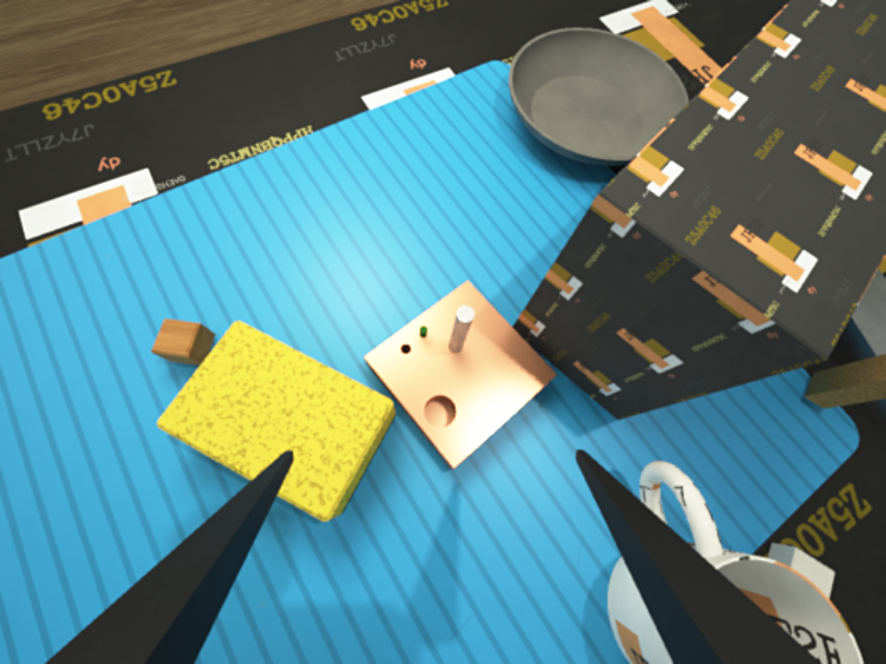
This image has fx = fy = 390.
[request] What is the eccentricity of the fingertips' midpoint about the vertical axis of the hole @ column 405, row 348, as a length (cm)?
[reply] 7 cm
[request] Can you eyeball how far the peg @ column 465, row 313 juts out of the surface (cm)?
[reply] 5 cm
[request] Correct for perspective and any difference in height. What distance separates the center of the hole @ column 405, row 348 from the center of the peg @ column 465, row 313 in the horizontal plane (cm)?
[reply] 3 cm
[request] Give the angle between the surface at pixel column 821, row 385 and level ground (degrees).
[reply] 90°
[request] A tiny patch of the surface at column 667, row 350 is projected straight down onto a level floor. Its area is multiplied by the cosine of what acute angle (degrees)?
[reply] 90°
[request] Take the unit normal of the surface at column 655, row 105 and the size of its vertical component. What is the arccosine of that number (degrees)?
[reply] 41°
